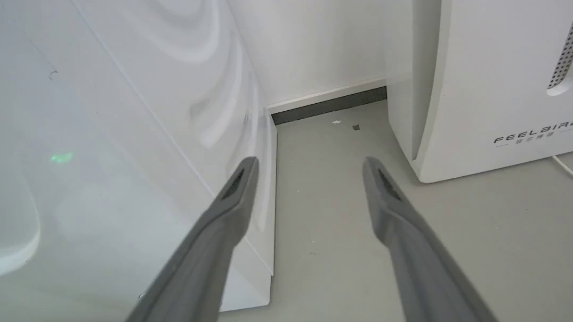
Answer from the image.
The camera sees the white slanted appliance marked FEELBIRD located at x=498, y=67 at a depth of 308 mm.
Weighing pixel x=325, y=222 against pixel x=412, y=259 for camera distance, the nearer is pixel x=412, y=259.
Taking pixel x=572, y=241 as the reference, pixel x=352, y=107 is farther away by 409 mm.
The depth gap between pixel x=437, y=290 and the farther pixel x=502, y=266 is 307 mm.
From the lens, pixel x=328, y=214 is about 530 mm away.
